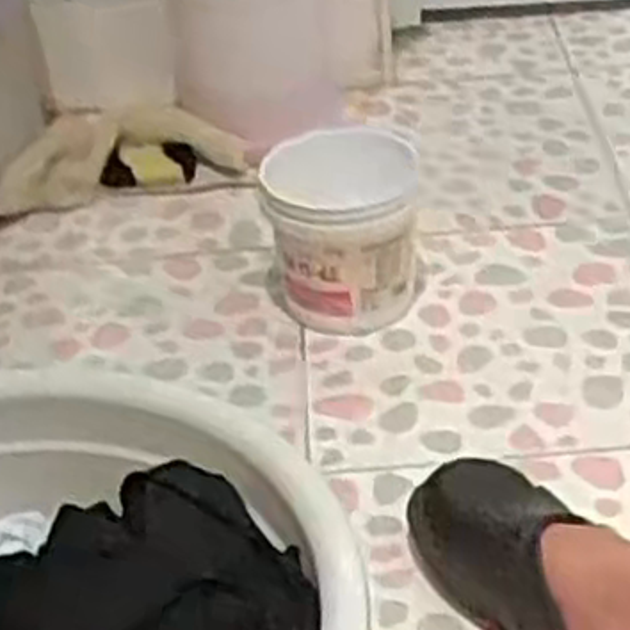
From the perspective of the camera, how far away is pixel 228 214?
118.8 cm

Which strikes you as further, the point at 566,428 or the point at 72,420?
the point at 566,428

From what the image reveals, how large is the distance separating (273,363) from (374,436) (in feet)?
0.411

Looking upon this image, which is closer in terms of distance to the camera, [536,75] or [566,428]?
[566,428]

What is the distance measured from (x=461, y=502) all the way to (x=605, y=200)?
0.444 m

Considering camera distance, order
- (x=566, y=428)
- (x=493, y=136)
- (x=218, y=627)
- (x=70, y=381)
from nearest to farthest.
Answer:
(x=218, y=627) < (x=70, y=381) < (x=566, y=428) < (x=493, y=136)

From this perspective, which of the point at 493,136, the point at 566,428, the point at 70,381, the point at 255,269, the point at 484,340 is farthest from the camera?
the point at 493,136

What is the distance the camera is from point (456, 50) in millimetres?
1402

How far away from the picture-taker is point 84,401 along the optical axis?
0.743 m

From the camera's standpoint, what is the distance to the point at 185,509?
0.649 metres

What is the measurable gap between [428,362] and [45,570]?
0.440 metres

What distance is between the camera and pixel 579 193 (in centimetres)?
115.8

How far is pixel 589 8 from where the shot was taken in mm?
1403

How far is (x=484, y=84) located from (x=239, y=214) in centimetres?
31.8

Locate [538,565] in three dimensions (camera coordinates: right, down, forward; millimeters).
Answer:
(130, 146, 737)

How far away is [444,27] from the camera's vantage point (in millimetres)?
1421

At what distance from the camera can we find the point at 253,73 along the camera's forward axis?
1356 mm

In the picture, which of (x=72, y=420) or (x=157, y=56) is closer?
(x=72, y=420)

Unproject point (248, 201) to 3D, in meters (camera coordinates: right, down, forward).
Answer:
(-0.061, -0.103, 1.192)

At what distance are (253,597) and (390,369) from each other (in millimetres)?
421

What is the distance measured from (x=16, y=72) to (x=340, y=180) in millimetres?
463

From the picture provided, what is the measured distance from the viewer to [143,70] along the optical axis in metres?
1.357

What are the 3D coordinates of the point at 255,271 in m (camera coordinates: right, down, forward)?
(-0.051, -0.037, 1.115)
